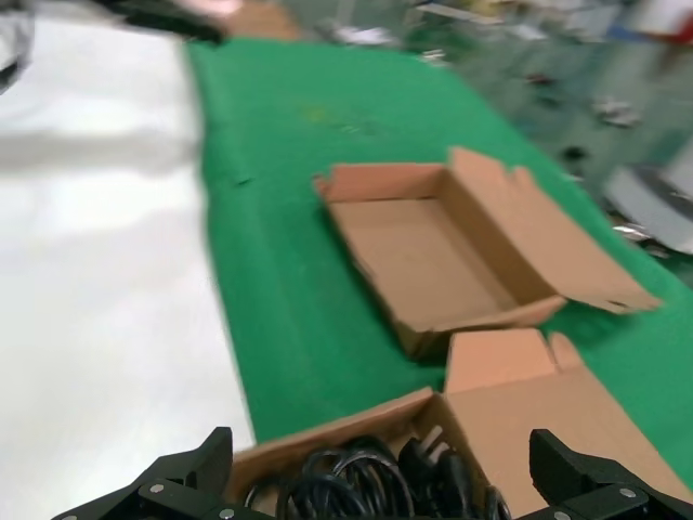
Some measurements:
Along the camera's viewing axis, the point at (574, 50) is 508.8 cm out.
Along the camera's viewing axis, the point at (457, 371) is 35.2 cm out.
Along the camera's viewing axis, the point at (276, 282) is 43.6 cm out.
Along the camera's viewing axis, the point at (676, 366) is 50.4 cm out.
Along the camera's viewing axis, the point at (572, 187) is 75.6 cm out.
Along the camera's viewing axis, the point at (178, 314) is 39.4 cm out.
